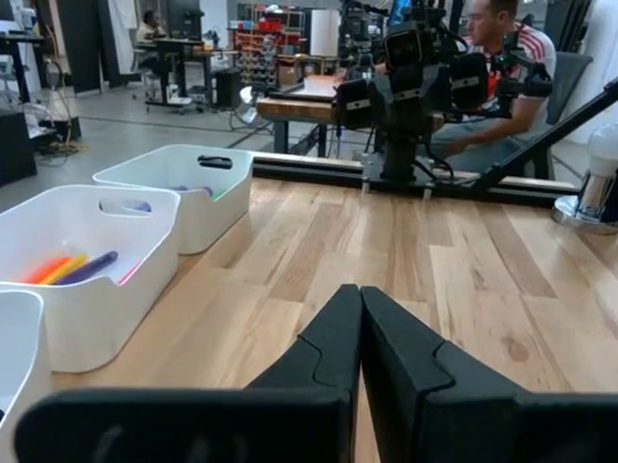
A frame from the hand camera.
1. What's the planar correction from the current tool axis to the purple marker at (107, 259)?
25.0 cm left, then 12.1 cm down.
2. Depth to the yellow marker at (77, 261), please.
44.0 cm.
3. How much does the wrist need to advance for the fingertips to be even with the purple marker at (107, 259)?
31.4 cm.
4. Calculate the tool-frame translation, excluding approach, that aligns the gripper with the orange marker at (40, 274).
29.3 cm left, then 11.9 cm down.
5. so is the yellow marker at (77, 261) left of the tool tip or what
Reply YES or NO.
YES.
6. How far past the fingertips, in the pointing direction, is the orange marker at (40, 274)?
27.0 cm.
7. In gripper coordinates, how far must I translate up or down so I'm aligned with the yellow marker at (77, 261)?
12.1 cm down.
